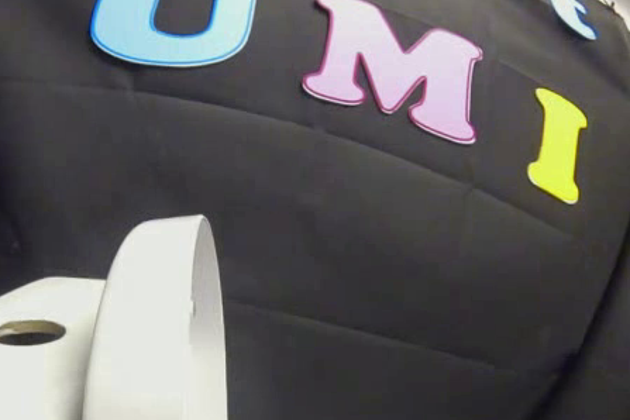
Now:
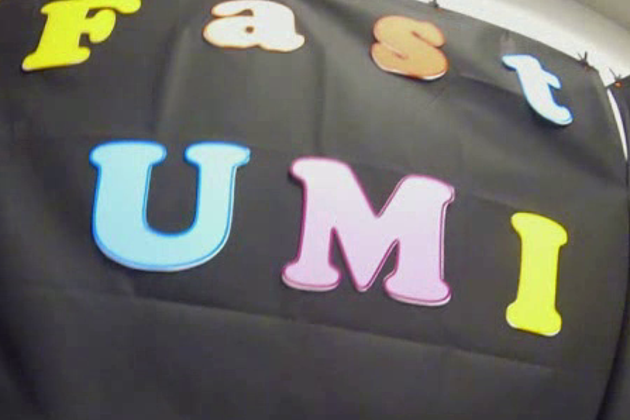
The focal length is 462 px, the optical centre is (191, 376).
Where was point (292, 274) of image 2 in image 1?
[313, 84]
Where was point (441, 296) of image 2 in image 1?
[467, 136]
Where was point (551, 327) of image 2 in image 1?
[570, 196]
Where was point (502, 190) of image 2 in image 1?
[527, 67]
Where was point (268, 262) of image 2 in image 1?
[287, 72]
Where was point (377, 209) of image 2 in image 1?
[405, 47]
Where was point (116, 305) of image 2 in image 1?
[109, 98]
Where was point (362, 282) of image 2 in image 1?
[388, 105]
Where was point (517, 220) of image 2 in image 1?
[542, 94]
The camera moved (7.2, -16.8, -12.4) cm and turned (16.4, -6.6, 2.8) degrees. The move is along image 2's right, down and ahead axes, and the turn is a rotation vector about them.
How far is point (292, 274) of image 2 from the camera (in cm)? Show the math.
Same point in image 1: (313, 84)
Lens distortion: too large to triangulate
Depth ≈ 88.4 cm
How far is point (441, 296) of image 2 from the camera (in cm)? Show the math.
Same point in image 1: (467, 136)
Lens distortion: too large to triangulate
Depth ≈ 85.1 cm
